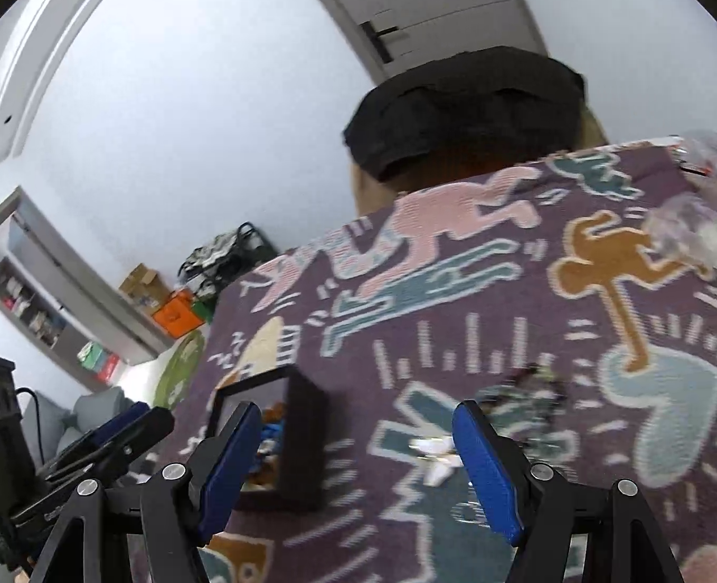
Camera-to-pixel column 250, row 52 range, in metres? Close to 1.22 metres.
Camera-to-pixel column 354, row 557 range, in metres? Close to 0.18 metres.
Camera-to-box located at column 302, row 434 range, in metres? Close to 0.25 metres.
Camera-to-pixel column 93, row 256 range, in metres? Close to 2.01 metres.
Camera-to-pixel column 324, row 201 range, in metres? Close to 1.81 metres.
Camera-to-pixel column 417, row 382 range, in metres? Close to 0.27 metres.
